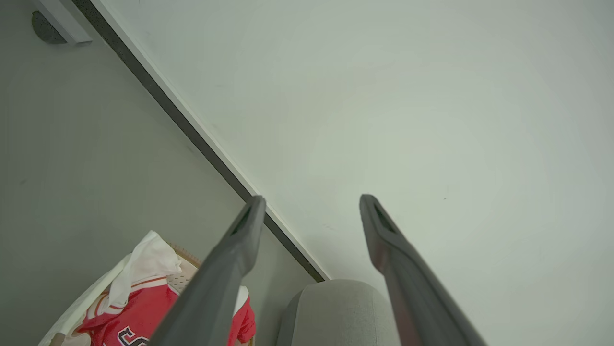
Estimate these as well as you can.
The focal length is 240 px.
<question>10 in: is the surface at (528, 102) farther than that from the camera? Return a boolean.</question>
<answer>true</answer>
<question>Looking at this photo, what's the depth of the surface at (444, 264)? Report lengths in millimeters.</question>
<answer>897 mm</answer>
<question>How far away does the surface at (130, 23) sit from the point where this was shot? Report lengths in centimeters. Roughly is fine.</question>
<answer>56 cm</answer>
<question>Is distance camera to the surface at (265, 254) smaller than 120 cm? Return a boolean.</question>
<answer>true</answer>
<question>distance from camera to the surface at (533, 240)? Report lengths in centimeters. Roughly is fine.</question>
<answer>78 cm</answer>
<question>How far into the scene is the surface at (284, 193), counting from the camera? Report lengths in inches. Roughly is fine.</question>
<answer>32 in</answer>
